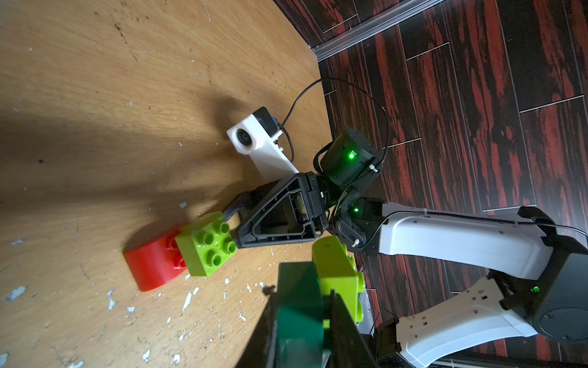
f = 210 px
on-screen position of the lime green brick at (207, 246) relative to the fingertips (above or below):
Above.
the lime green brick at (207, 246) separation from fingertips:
0.087m.
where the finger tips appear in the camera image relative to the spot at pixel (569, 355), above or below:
Above.
